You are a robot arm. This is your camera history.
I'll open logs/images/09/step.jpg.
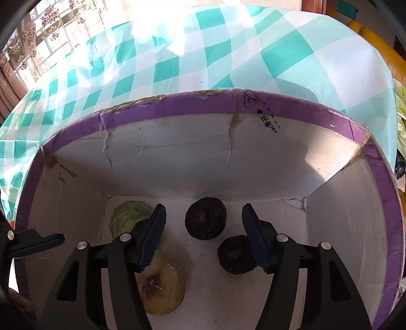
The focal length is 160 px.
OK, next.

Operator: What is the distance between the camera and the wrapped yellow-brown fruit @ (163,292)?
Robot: 97 millimeters
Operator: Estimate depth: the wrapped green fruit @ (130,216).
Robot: 127 millimeters
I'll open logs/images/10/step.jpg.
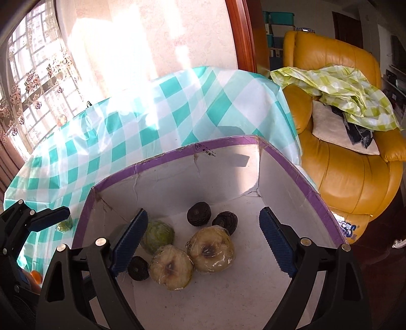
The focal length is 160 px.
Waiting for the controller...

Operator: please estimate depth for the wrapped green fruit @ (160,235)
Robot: 203 millimeters
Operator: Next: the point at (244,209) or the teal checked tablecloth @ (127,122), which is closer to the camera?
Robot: The point at (244,209)
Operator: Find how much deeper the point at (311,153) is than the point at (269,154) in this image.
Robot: 387 millimeters
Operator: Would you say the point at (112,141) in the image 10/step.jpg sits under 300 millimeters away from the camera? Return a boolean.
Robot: False
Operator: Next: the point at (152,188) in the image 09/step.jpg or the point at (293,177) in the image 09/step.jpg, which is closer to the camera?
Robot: The point at (293,177) in the image 09/step.jpg
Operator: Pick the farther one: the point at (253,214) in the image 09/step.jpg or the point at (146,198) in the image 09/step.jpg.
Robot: The point at (146,198) in the image 09/step.jpg
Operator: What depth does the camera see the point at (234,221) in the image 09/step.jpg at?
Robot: 146 millimeters
